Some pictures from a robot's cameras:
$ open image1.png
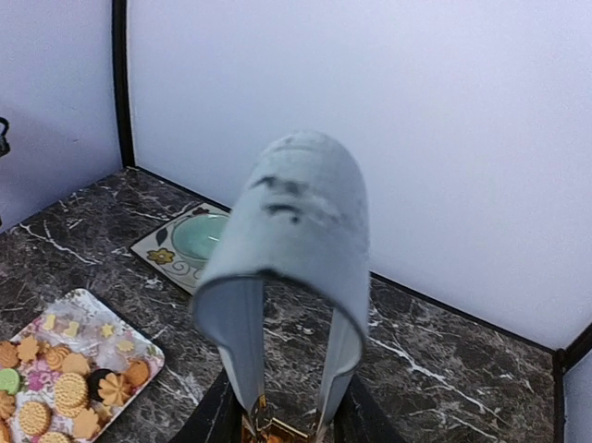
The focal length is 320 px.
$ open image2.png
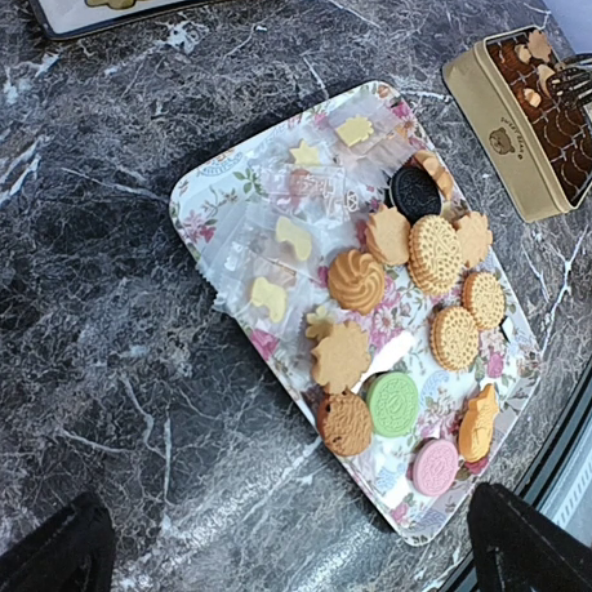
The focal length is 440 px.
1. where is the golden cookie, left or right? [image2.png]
right
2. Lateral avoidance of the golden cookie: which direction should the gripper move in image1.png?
right
